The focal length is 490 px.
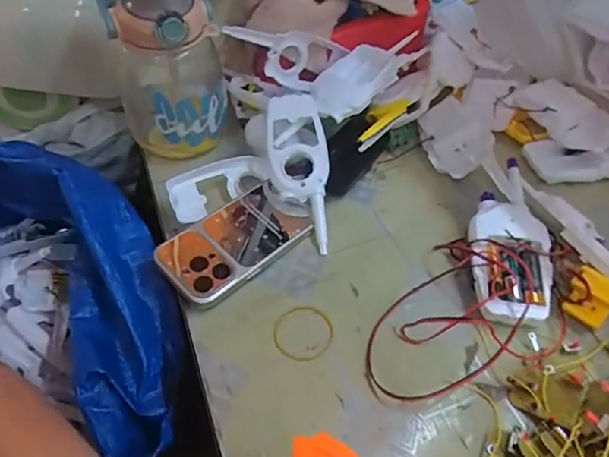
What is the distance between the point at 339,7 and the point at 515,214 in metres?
0.291

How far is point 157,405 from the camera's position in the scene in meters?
0.406

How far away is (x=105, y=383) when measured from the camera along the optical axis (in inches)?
15.23

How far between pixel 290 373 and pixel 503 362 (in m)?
0.163

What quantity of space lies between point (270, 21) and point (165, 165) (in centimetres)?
19.6

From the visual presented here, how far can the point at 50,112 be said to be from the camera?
0.661 metres

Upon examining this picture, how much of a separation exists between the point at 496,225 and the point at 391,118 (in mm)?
173

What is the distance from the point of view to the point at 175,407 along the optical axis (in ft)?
1.287

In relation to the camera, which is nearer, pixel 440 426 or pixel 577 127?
pixel 440 426

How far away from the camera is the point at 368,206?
1.596 ft

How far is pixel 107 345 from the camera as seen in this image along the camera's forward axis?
0.414m

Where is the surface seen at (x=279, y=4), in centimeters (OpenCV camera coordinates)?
(-2.7, -24.1, 52.3)

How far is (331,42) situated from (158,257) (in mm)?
306

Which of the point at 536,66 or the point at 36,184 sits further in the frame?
the point at 536,66

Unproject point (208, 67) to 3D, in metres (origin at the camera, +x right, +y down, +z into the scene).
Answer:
(-0.132, -0.222, 0.668)

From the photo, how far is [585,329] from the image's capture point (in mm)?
382

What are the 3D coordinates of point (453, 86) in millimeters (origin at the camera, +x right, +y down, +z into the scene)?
(171, -162, 557)

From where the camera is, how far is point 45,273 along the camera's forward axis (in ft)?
1.662

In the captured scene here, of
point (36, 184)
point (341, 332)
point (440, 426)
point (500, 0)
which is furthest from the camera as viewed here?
point (500, 0)

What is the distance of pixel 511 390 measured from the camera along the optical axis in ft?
1.147

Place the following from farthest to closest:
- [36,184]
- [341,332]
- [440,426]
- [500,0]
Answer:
[500,0] → [36,184] → [341,332] → [440,426]

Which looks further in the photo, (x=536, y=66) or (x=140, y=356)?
(x=536, y=66)

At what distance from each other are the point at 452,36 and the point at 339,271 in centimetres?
31.2
